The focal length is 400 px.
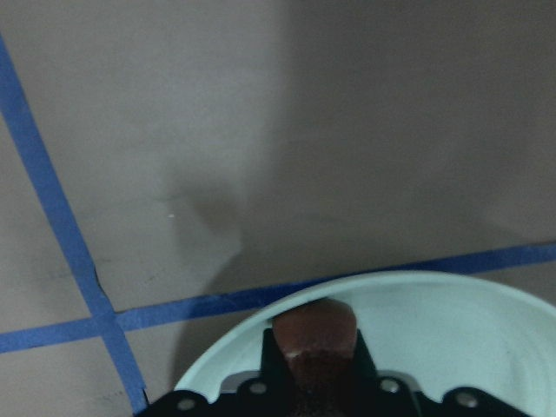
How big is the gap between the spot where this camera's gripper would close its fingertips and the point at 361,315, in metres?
0.026

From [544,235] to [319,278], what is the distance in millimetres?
92

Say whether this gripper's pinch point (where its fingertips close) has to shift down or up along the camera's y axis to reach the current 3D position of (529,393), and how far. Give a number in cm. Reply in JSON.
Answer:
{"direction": "down", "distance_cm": 2.7}

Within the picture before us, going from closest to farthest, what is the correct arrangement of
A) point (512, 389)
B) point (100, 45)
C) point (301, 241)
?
point (100, 45), point (301, 241), point (512, 389)

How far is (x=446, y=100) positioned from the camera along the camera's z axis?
139 mm

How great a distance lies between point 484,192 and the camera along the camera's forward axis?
153mm

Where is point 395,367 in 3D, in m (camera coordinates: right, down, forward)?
(0.051, 0.071, 0.179)

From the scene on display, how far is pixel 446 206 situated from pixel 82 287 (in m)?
0.148

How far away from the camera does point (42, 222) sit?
6.00 inches

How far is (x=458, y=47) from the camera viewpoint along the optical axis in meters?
0.133

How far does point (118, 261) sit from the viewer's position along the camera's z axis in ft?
0.524

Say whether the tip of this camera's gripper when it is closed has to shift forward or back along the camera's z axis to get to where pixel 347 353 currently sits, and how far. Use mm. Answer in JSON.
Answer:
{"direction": "back", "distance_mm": 25}

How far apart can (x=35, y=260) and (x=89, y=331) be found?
0.125 feet

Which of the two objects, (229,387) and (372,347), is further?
(372,347)

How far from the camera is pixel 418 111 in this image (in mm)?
141

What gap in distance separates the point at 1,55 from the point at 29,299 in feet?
0.312

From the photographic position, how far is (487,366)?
17.9cm

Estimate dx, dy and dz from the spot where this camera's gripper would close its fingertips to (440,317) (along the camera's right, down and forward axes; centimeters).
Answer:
(5.5, -1.3, 0.7)

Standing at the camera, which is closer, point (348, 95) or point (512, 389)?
point (348, 95)

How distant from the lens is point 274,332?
0.146 meters

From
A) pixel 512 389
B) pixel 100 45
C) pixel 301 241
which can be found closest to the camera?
pixel 100 45

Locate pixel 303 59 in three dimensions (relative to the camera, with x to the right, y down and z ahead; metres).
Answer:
(0.007, -0.049, 0.133)

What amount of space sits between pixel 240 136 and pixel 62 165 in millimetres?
65

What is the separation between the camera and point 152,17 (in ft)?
0.417

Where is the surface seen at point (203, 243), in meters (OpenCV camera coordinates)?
(-0.031, 0.014, 0.158)

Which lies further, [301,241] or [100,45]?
[301,241]

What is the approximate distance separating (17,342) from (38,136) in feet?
0.310
